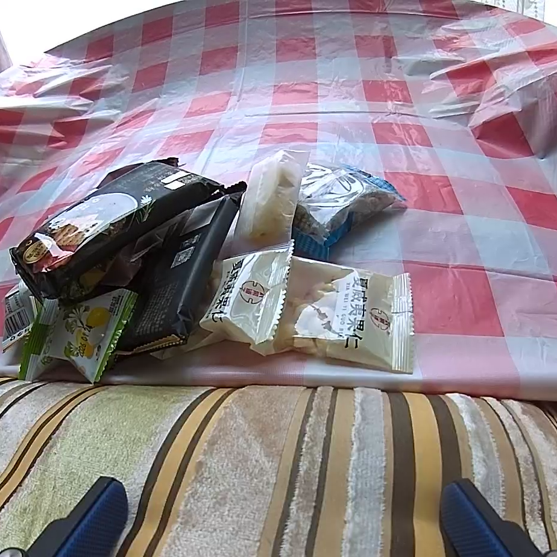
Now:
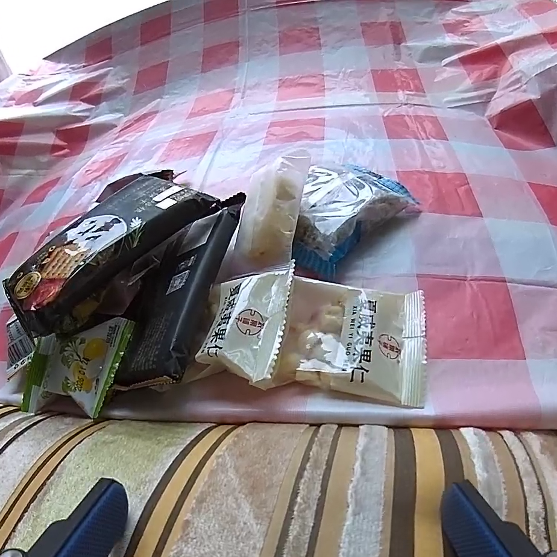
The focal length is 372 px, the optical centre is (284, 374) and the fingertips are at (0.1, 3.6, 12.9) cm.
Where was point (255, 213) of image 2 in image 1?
[257, 199]
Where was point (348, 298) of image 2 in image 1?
[342, 276]
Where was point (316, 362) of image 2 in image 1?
[312, 330]
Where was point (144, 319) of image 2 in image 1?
[147, 292]
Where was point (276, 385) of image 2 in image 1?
[275, 352]
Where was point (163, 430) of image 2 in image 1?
[166, 390]
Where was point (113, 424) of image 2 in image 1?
[115, 387]
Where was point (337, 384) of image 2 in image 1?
[332, 351]
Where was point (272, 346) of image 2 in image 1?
[273, 313]
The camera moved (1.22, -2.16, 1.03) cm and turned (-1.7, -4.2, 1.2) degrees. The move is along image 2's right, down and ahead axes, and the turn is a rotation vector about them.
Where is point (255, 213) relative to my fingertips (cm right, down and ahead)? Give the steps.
Same point in image 1: (257, 199)
Lens distortion: too large to triangulate
Estimated depth ≈ 19.3 cm
Right of the camera ≈ -1.6 cm
Down from the camera ≈ -8.9 cm
From the fingertips = (right, down, depth) - fingertips = (-1.6, -8.9, 19.3) - (0.1, 3.6, 12.9) = (-1.7, -12.5, 6.4) cm
Between the fingers? no
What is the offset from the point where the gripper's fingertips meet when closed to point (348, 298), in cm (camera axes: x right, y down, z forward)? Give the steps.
Same point in image 1: (342, 276)
Lens distortion: small
Corrected for the turn = (342, 276) rotated by (1.7, 4.2, -1.2) degrees = (369, 261)
Shift in y = 261 - 298 = -37 px
Pixels from centre = 261 - 374 = -113 px
Depth = (focal length * move down - pixels from centre * move ahead) / shift = (372 * (-2.16) - (-113) * 1.03) / (-37) = (-803.52 - (-116.39)) / (-37) = -687.13 / (-37) = 18.6 cm
Right of the camera = (x - centre x) * depth / focal length = (348 - 284) * 18.6 / 372 = 3.2 cm
Down from the camera = (y - centre y) * depth / focal length = (298 - 374) * 18.6 / 372 = -3.8 cm
From the fingertips = (right, down, depth) - fingertips = (3.2, -3.8, 18.6) - (0.1, 3.6, 12.9) = (3.1, -7.4, 5.7) cm
Between the fingers? no
